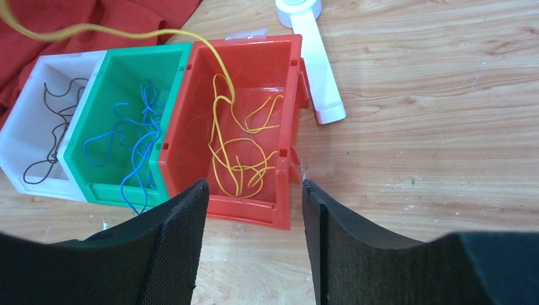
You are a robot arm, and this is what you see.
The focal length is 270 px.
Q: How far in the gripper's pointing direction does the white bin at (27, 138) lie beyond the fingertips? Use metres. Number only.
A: 0.155
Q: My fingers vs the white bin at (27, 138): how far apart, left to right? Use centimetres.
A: left 30.3
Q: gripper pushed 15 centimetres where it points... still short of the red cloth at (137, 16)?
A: Yes.
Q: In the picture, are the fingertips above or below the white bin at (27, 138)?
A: Below.
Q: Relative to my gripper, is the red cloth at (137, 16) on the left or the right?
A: left
